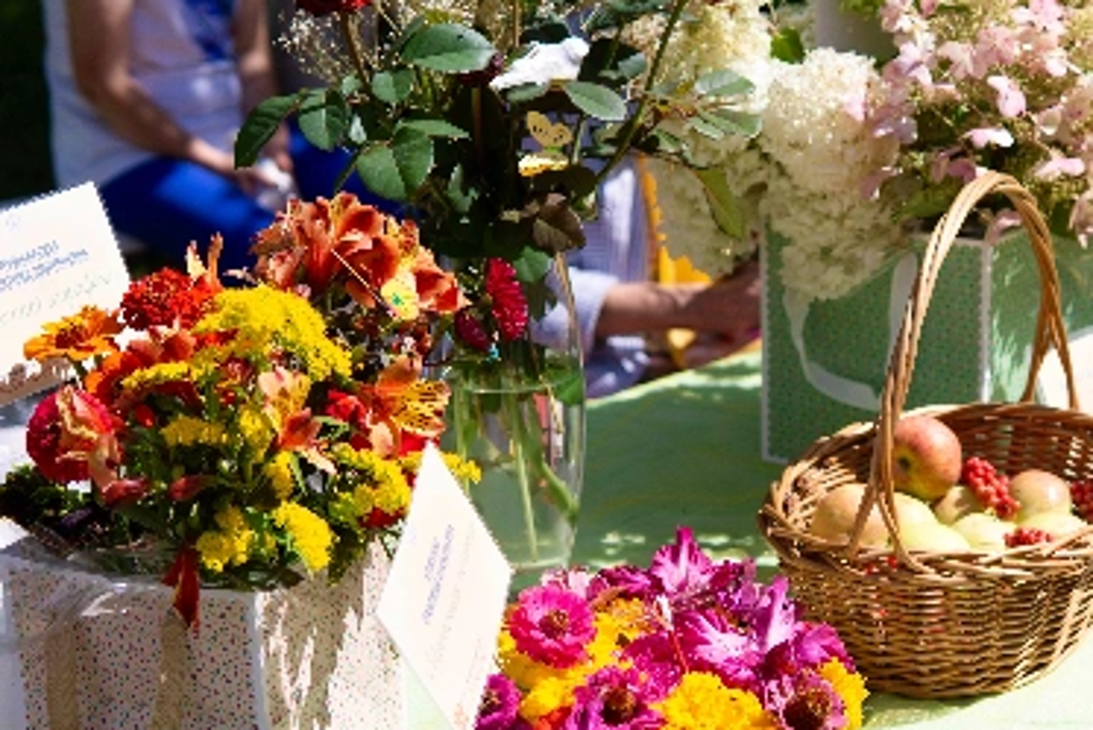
### Does a 0.5ft opening suffice to grasp the glass vase at (525,432) across its width? Return a boolean.
True

### Compute the real length of the glass vase at (525,432). (in feet)
Probably 0.8ft.

### Can you tell how far the decorative gift box at (953,332) is from the camera? (in feet)
It's 7.8ft away.

### depth check: the purple flower arrangement at (651,713) vs the glass vase at (525,432), which is farther
The glass vase, by depth.

